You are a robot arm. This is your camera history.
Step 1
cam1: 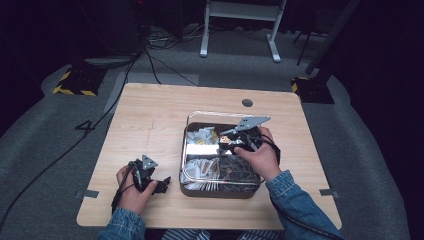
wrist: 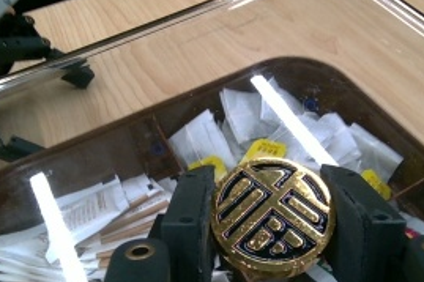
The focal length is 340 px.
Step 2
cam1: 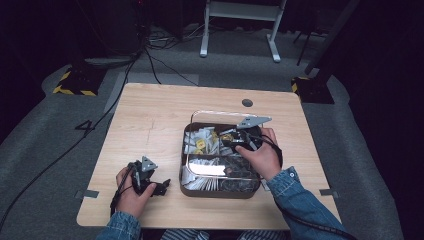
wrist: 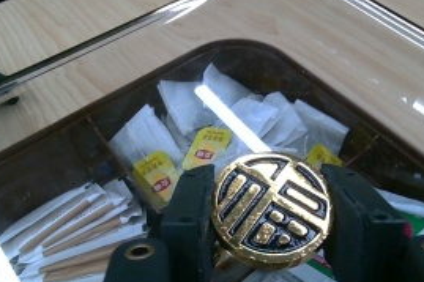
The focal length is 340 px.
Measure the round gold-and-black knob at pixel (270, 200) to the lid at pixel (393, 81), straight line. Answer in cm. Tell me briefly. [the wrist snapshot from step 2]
Roughly 26.4 cm in a straight line.
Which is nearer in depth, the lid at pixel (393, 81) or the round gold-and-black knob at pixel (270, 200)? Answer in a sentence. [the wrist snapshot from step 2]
The round gold-and-black knob is closest.
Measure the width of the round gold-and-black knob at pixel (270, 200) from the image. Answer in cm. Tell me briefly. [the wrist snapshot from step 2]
Just about 2.9 cm.
